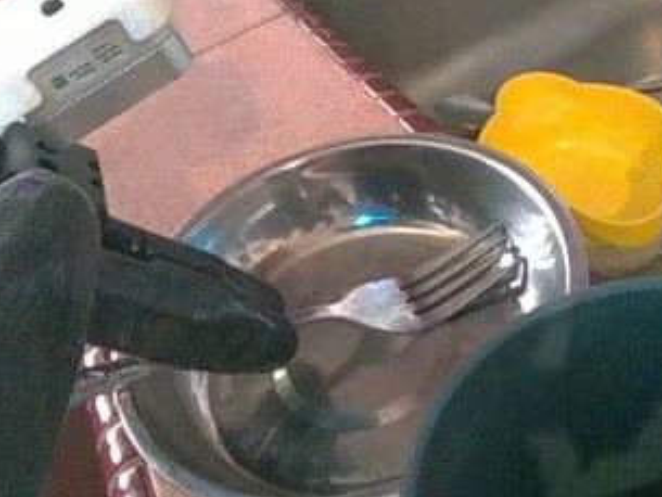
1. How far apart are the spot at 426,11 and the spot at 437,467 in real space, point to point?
476 mm
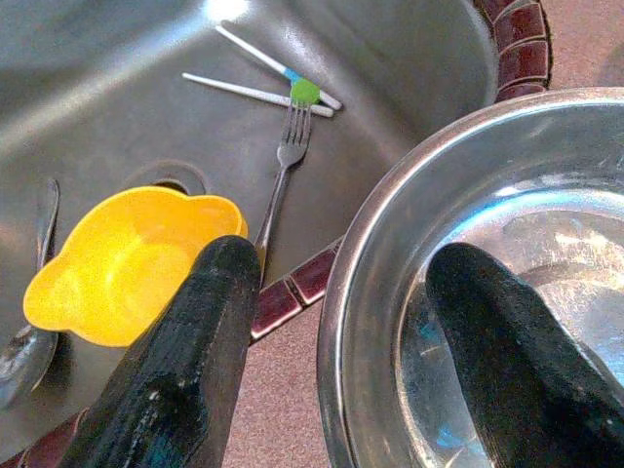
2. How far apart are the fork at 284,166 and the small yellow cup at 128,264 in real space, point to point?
141 mm
